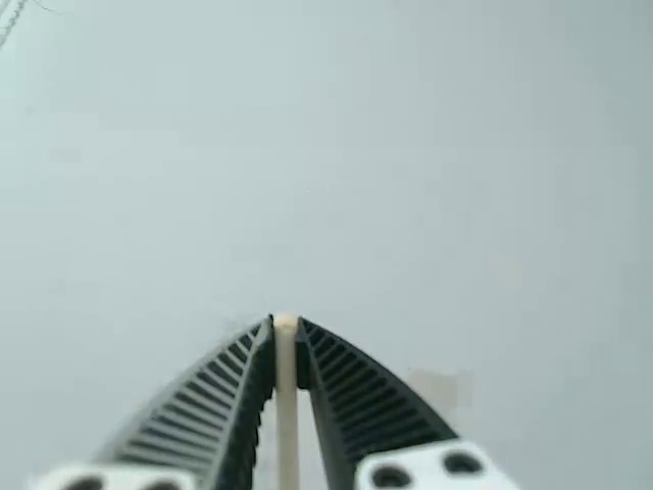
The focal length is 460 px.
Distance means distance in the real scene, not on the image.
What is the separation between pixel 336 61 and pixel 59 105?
0.257m

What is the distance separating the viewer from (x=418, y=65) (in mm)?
466

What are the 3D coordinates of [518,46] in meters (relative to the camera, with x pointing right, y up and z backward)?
(0.202, 0.211, -0.486)

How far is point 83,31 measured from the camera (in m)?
0.430

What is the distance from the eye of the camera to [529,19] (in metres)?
0.497

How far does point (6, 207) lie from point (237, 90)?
220 mm

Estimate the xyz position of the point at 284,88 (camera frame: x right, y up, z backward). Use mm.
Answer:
(-41, 152, -441)

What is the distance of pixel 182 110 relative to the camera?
422 millimetres

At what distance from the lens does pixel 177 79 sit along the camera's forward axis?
42.9 centimetres

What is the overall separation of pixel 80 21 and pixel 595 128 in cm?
51.4

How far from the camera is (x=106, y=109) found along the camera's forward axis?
0.413 meters

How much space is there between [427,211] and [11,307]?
13.90 inches

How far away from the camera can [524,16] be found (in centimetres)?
49.7

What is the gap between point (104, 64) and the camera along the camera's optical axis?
424mm

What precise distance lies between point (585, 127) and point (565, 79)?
2.22 inches

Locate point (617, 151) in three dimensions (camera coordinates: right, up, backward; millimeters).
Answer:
(294, 96, -466)

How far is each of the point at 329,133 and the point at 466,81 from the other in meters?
0.156

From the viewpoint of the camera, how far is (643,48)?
50.5 centimetres
